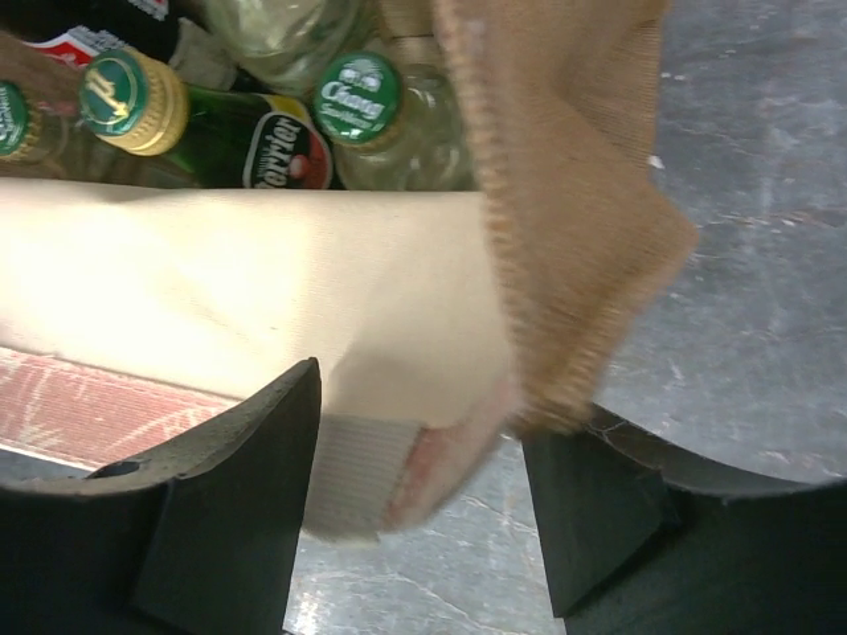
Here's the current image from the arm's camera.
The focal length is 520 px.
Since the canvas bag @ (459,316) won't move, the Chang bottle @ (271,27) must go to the right in the image to meet it.
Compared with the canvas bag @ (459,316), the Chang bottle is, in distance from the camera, farther.
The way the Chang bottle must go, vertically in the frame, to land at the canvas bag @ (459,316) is down.
